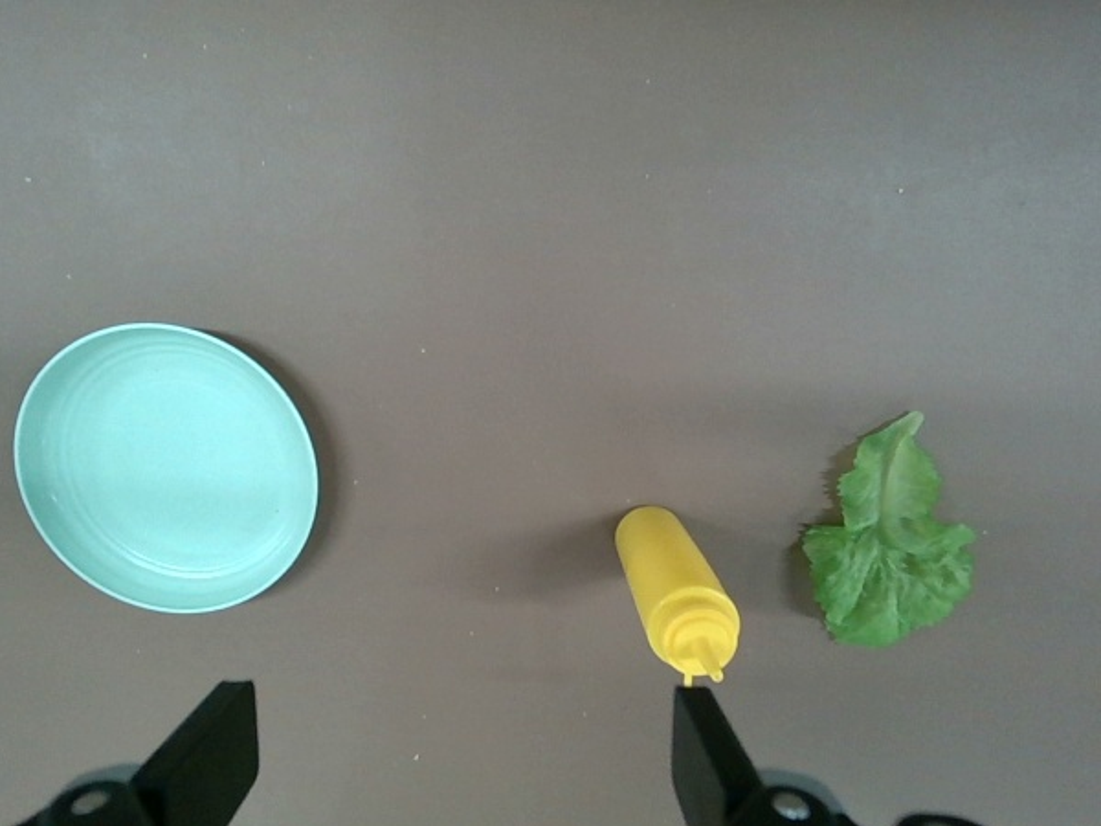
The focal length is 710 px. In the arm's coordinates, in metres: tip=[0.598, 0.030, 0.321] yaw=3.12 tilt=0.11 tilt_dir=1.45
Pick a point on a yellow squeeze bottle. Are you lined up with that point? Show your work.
Yellow squeeze bottle: at (690, 619)
Going straight down, the gripper lands at: (502, 425)
Offset right in the picture ≈ 0.096 m
Offset up in the picture ≈ -0.069 m
Picture right, in the arm's axes = (cos(yaw), sin(yaw)) = (cos(3.12), sin(3.12)) = (-1.000, 0.022)
Picture up, in the arm's axes = (-sin(yaw), cos(yaw)) = (-0.022, -1.000)
Move = offset right · picture right + offset up · picture up = 0.096 · (-1.000, 0.022) + (-0.069) · (-0.022, -1.000) = (-0.094, 0.071) m
New position = tip + move = (0.598, 0.030) + (-0.094, 0.071) = (0.504, 0.101) m
Length of the move = √((-0.094)² + 0.071²) = 0.118 m
Lined up (within 0.02 m)? 0.118 ≥ 0.02, so no
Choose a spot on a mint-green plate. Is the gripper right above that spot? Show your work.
Mint-green plate: at (169, 467)
Going straight down, the gripper lands at: (502, 425)
Offset right in the picture ≈ -0.227 m
Offset up in the picture ≈ -0.027 m
Picture right, in the arm's axes = (cos(yaw), sin(yaw)) = (cos(3.12), sin(3.12)) = (-1.000, 0.022)
Picture up, in the arm's axes = (-sin(yaw), cos(yaw)) = (-0.022, -1.000)
Move = offset right · picture right + offset up · picture up = -0.227 · (-1.000, 0.022) + (-0.027) · (-0.022, -1.000) = (0.228, 0.022) m
New position = tip + move = (0.598, 0.030) + (0.228, 0.022) = (0.826, 0.052) m
Length of the move = √(0.228² + 0.022²) = 0.229 m
Lined up (within 0.02 m)? 0.229 ≥ 0.02, so no
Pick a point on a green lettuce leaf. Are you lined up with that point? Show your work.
Green lettuce leaf: at (890, 569)
Going straight down, the gripper lands at: (502, 425)
Offset right in the picture ≈ 0.269 m
Offset up in the picture ≈ -0.102 m
Picture right, in the arm's axes = (cos(yaw), sin(yaw)) = (cos(3.12), sin(3.12)) = (-1.000, 0.022)
Picture up, in the arm's axes = (-sin(yaw), cos(yaw)) = (-0.022, -1.000)
Move = offset right · picture right + offset up · picture up = 0.269 · (-1.000, 0.022) + (-0.102) · (-0.022, -1.000) = (-0.267, 0.108) m
New position = tip + move = (0.598, 0.030) + (-0.267, 0.108) = (0.331, 0.138) m
Length of the move = √((-0.267)² + 0.108²) = 0.288 m
Lined up (within 0.02 m)? 0.288 ≥ 0.02, so no
